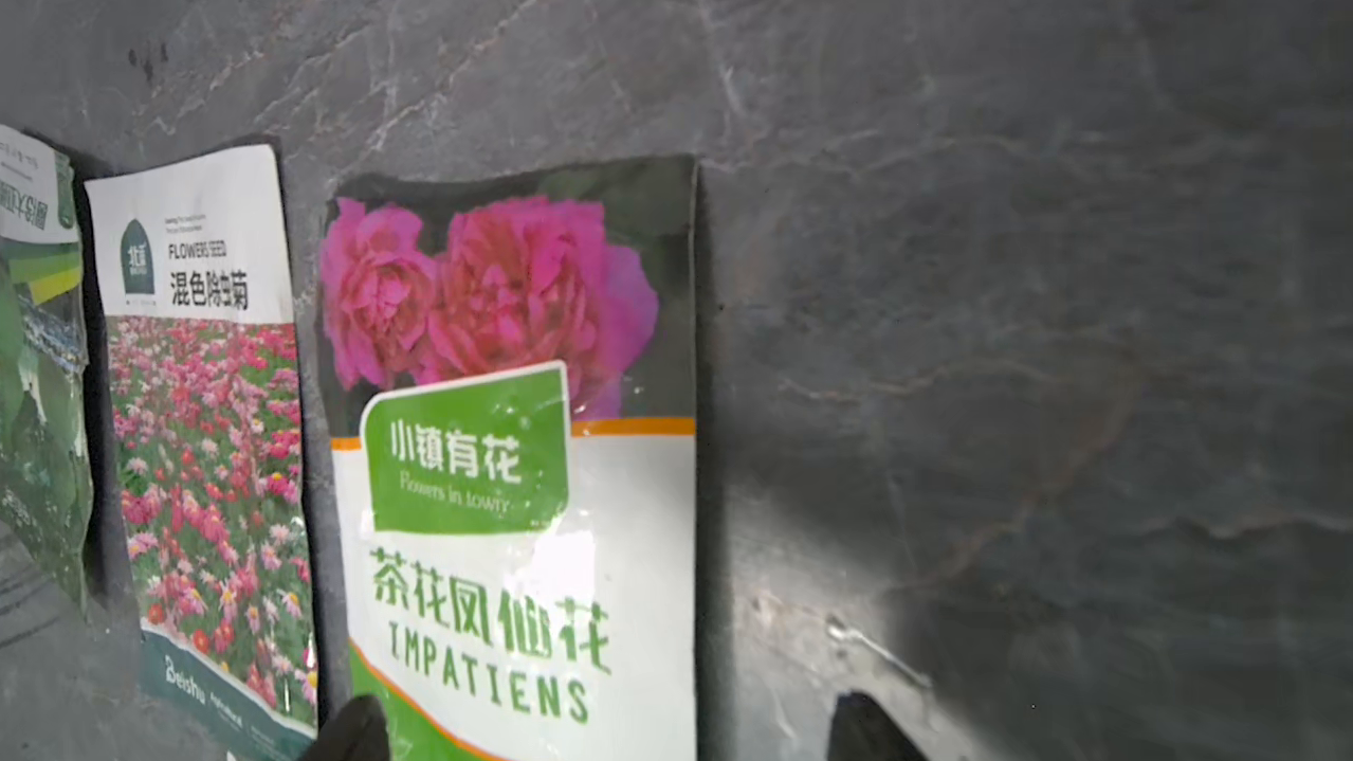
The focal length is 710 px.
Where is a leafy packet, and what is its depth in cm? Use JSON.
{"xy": [31, 241], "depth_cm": 27.8}
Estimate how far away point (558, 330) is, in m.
0.130
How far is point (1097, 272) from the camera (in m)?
0.086
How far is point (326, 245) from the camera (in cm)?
16.2
